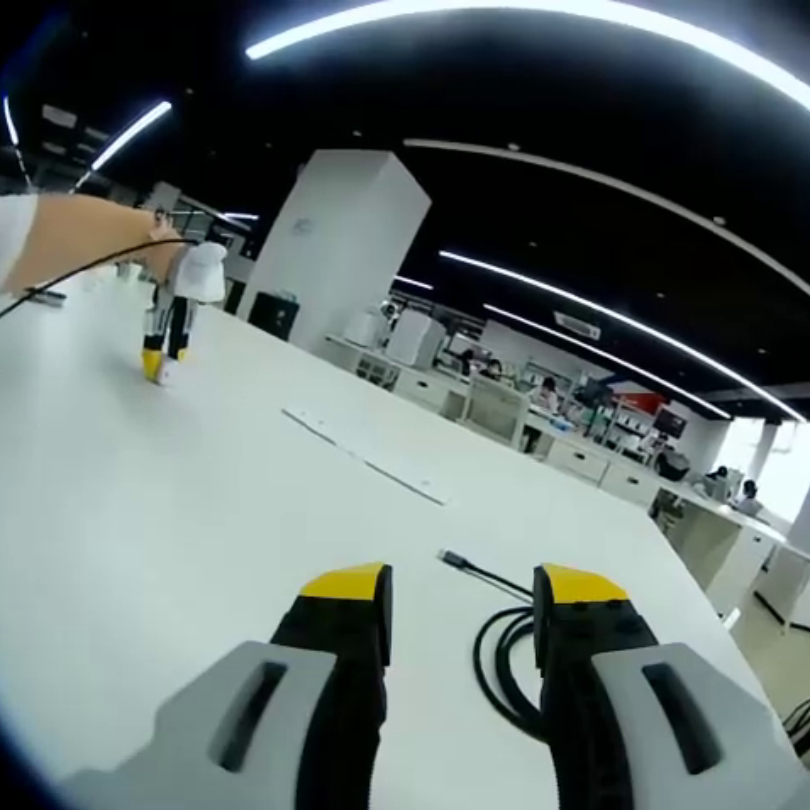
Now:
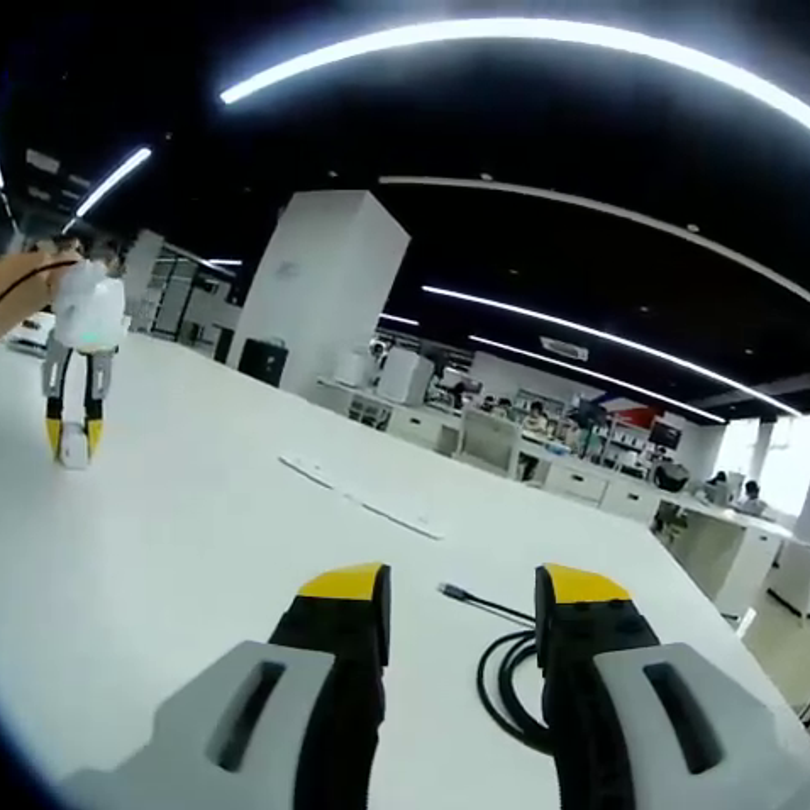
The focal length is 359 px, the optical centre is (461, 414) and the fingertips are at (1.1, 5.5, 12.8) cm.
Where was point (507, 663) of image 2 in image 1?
[504, 641]
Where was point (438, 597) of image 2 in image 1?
[437, 565]
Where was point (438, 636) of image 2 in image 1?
[436, 609]
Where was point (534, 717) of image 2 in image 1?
[531, 701]
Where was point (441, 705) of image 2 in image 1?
[439, 689]
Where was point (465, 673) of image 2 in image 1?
[461, 649]
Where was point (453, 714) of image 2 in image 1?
[450, 698]
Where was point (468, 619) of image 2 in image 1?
[466, 590]
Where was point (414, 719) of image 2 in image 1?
[415, 706]
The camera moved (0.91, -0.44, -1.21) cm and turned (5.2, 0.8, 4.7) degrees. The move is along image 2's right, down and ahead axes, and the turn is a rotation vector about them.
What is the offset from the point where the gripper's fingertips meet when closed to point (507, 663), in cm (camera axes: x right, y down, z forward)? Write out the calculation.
In image 1: (504, 641)
Lens distortion: too large to triangulate
Estimated depth: about 22.7 cm
Right of the camera: about 3.5 cm
Down from the camera: about 19.4 cm
Offset = (right, down, depth) - fingertips = (3.5, 19.4, 22.7) - (1.1, 5.5, 12.8) = (2.4, 13.9, 9.9) cm
Between the fingers? no
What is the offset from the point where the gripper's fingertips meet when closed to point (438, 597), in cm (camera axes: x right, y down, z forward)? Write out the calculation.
In image 1: (437, 565)
Lens distortion: too large to triangulate
Estimated depth: about 31.0 cm
Right of the camera: about -2.2 cm
Down from the camera: about 17.5 cm
Offset = (right, down, depth) - fingertips = (-2.2, 17.5, 31.0) - (1.1, 5.5, 12.8) = (-3.3, 12.0, 18.2) cm
Between the fingers? no
